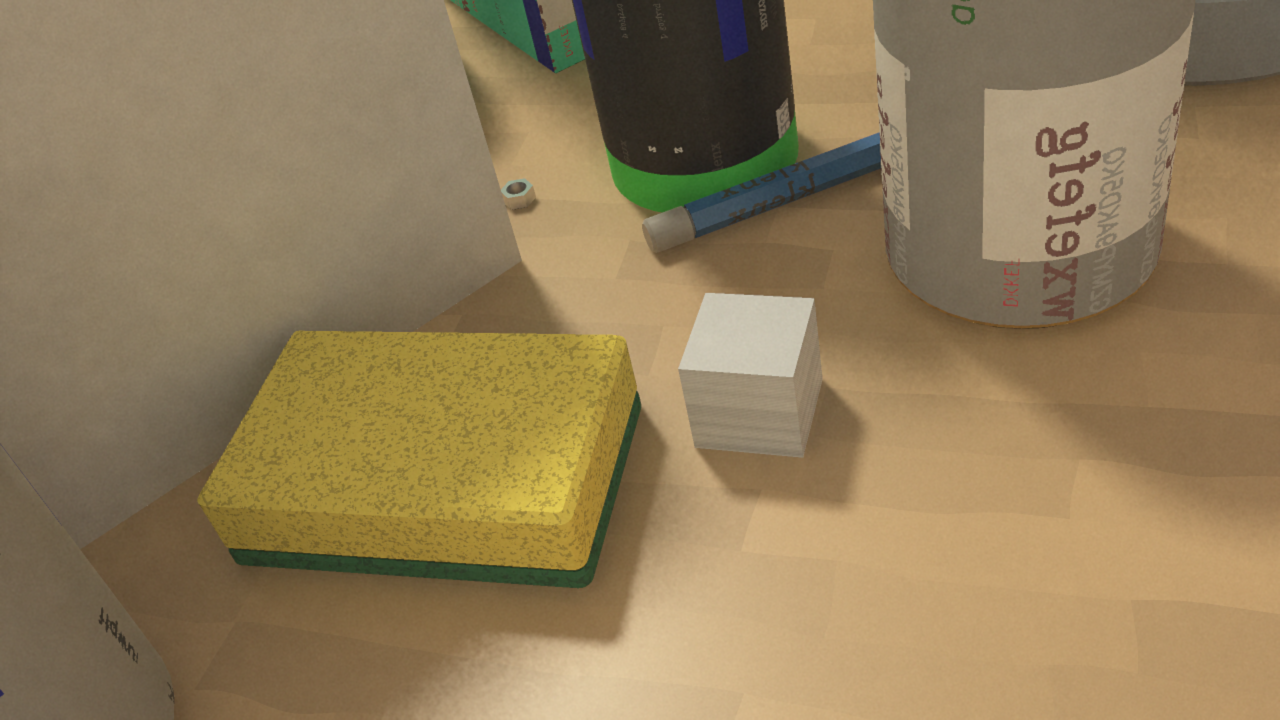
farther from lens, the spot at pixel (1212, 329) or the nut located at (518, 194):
The nut located at (518, 194)
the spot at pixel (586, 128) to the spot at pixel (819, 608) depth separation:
162 millimeters
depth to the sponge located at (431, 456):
301 millimeters
